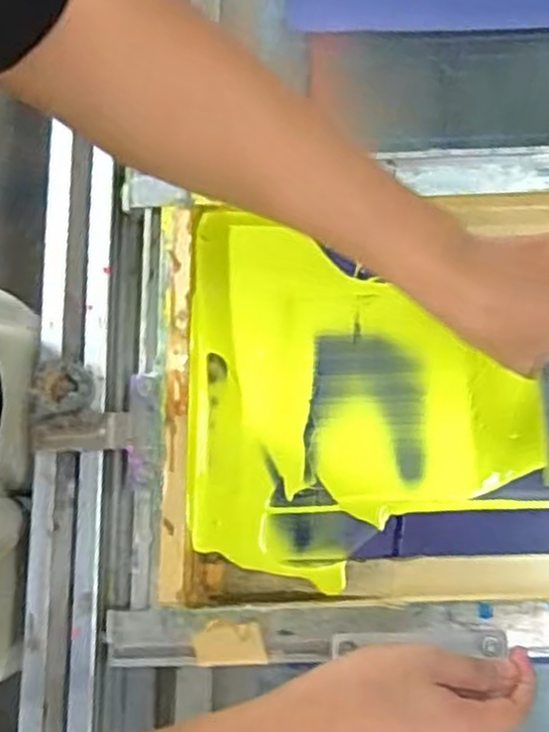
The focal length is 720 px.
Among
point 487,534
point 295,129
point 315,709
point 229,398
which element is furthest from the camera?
point 229,398

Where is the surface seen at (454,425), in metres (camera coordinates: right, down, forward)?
(0.136, 0.045, 0.529)

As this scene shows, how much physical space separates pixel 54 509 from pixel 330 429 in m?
0.215

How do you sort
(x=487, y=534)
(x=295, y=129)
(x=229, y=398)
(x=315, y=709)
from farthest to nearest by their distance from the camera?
1. (x=229, y=398)
2. (x=487, y=534)
3. (x=315, y=709)
4. (x=295, y=129)

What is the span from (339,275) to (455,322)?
0.556 feet

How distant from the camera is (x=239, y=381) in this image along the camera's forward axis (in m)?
0.571

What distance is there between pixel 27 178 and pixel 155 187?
47.70 inches

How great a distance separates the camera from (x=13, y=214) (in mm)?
1718

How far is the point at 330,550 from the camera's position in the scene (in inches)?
20.85

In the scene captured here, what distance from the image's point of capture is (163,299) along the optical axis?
0.567m

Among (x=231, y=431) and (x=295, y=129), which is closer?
(x=295, y=129)

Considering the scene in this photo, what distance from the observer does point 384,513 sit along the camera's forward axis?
0.528 m

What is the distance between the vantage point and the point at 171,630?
1.688 feet

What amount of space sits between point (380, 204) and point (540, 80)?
0.971 ft

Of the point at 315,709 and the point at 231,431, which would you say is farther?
the point at 231,431

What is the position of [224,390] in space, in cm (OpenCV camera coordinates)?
(-3.7, 2.0, 57.0)

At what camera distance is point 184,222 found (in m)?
0.581

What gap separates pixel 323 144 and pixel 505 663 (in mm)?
333

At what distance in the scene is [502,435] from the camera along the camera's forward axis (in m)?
0.518

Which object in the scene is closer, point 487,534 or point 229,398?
point 487,534

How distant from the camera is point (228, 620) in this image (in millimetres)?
510

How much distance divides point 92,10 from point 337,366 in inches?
12.20

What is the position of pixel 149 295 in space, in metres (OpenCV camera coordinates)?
(-0.093, -0.053, 0.575)
